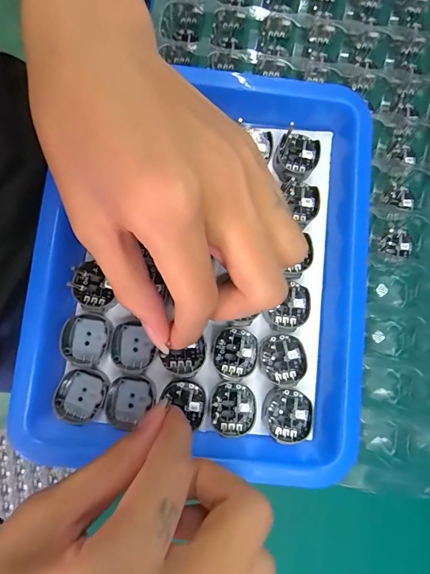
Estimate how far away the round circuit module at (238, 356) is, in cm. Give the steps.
Edges: (235, 327), (235, 379)
Actual size: about 2.8 cm
Size in pixels = 379 - 327 = 52 px
Focal length: about 360 px
Distance = focal length * actual size / size in pixels = 360 * 2.8 / 52 = 19.4 cm
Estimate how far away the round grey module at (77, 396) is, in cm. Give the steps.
Edges: (81, 369), (81, 425)
Actual size: about 3.0 cm
Size in pixels = 425 - 369 = 56 px
Distance = focal length * actual size / size in pixels = 360 * 3.0 / 56 = 19.3 cm
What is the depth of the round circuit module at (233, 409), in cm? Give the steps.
Edges: (233, 382), (233, 437)
Actual size: about 3.0 cm
Size in pixels = 437 - 382 = 55 px
Distance = focal length * actual size / size in pixels = 360 * 3.0 / 55 = 19.6 cm
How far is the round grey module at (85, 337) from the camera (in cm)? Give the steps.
Edges: (86, 313), (86, 366)
Actual size: about 2.9 cm
Size in pixels = 366 - 313 = 53 px
Distance = focal length * actual size / size in pixels = 360 * 2.9 / 53 = 19.7 cm
